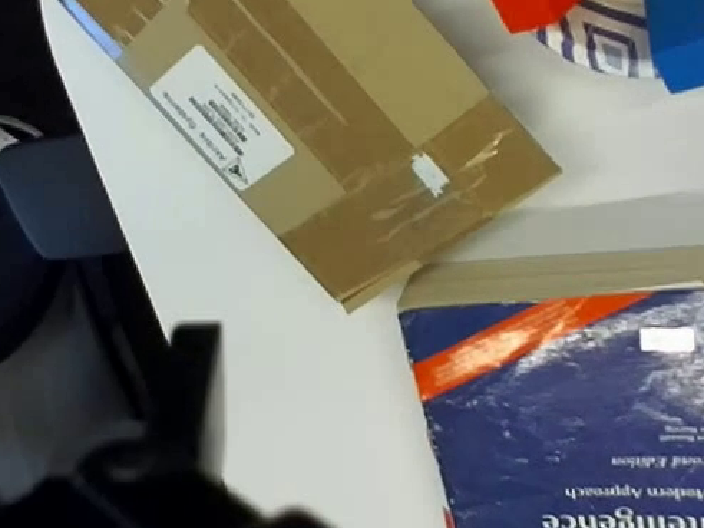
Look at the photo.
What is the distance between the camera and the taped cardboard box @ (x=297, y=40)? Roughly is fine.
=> 52 cm
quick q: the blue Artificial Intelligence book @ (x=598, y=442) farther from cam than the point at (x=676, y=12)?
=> yes
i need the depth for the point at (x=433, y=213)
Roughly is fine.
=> 56 cm
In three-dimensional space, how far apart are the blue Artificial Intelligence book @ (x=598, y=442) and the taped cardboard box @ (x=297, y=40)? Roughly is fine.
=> 30 cm
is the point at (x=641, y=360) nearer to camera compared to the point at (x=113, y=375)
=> yes
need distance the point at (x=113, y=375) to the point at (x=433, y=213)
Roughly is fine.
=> 78 cm
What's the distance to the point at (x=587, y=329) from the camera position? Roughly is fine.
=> 59 cm
